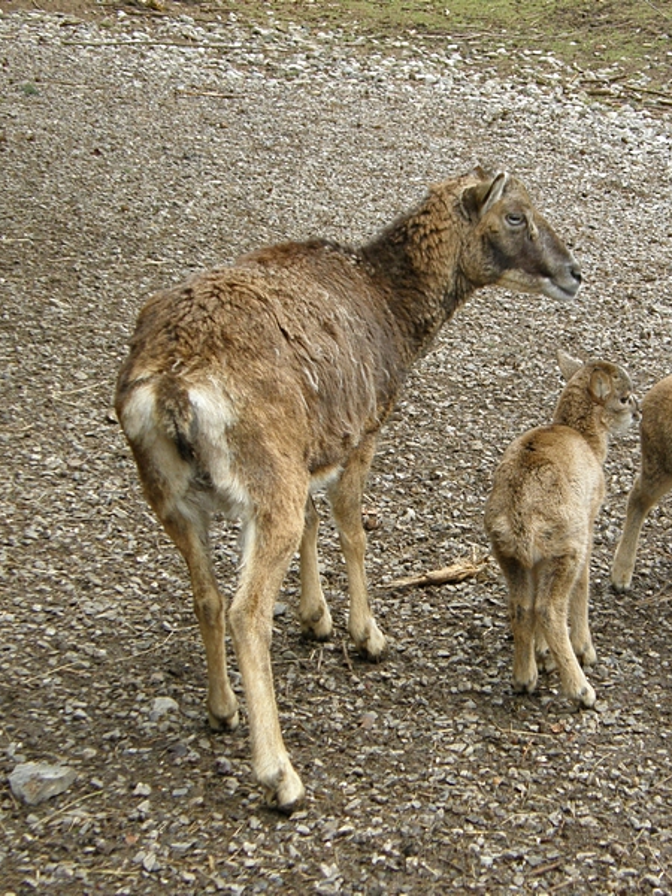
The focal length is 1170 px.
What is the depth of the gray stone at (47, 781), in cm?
449.6
